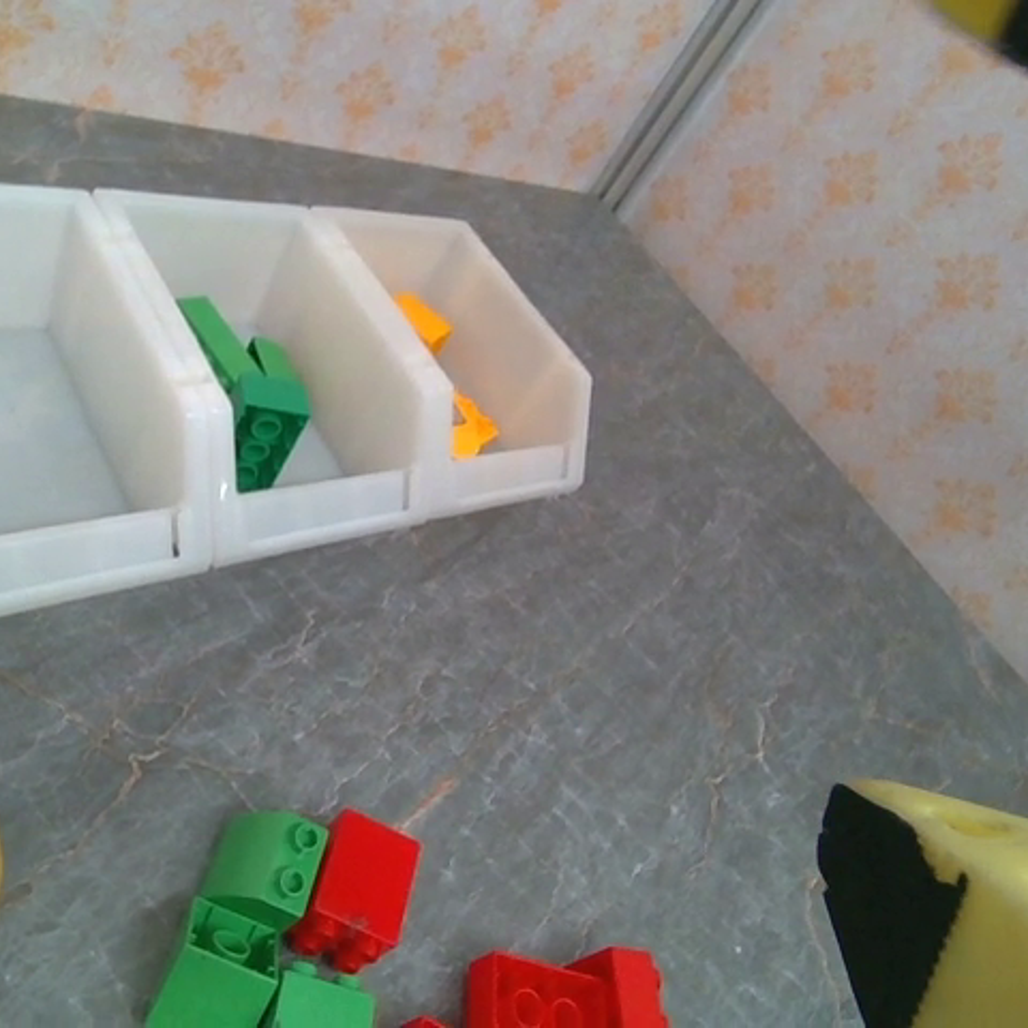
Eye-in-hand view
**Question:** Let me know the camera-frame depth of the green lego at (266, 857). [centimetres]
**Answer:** 28.4 cm

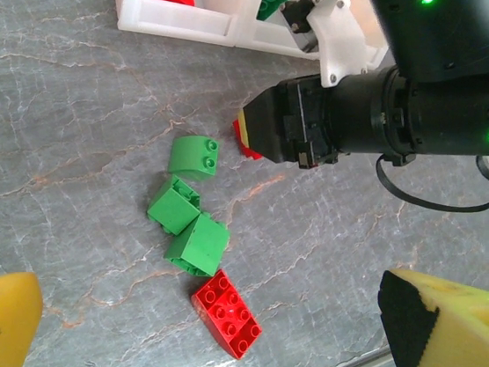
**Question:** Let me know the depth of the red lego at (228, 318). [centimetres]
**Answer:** 27.4 cm

